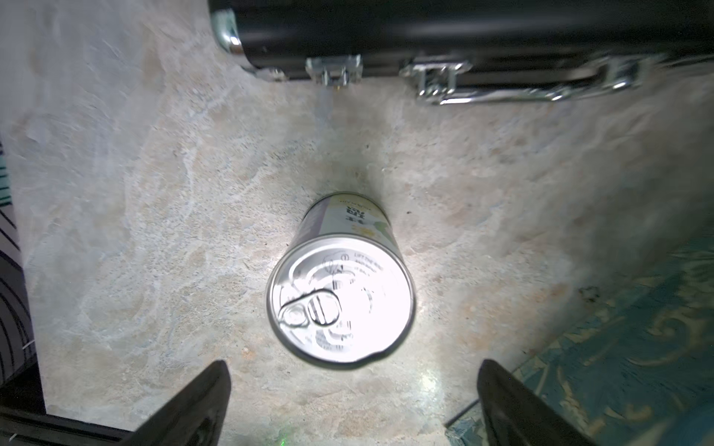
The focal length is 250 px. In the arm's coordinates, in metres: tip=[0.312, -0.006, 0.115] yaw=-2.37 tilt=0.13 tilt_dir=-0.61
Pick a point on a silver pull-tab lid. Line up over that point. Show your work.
Silver pull-tab lid: pixel (342, 286)
Spot straight below the gripper: (354, 311)
Gap right in the image ≈ -0.006 m
Gap up in the image ≈ 0.014 m
Image right, in the arm's axes = (cos(yaw), sin(yaw)) = (cos(-2.37), sin(-2.37)) = (-0.717, -0.697)
Image up, in the arm's axes = (-sin(yaw), cos(yaw)) = (0.697, -0.717)
Move = gap right · image right + gap up · image up = -0.006 · (-0.717, -0.697) + 0.014 · (0.697, -0.717) = (0.014, -0.006) m
Target = tip + move = (0.312, -0.006) + (0.014, -0.006) = (0.326, -0.012) m
Length of the move = √(0.014² + (-0.006)²) = 0.015 m
Lined up before moving (within 0.02 m)? 0.015 < 0.02, so yes
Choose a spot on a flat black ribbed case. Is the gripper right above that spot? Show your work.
Flat black ribbed case: pixel (463, 34)
Spot straight below the gripper: (354, 311)
Gap right in the image ≈ 0.046 m
Gap up in the image ≈ 0.117 m
Image right, in the arm's axes = (cos(yaw), sin(yaw)) = (cos(-2.37), sin(-2.37)) = (-0.717, -0.697)
Image up, in the arm's axes = (-sin(yaw), cos(yaw)) = (0.697, -0.717)
Move = gap right · image right + gap up · image up = 0.046 · (-0.717, -0.697) + 0.117 · (0.697, -0.717) = (0.049, -0.116) m
Target = tip + move = (0.312, -0.006) + (0.049, -0.116) = (0.361, -0.122) m
Length of the move = √(0.049² + (-0.116)²) = 0.126 m
Lined up (within 0.02 m)? 0.126 ≥ 0.02, so no
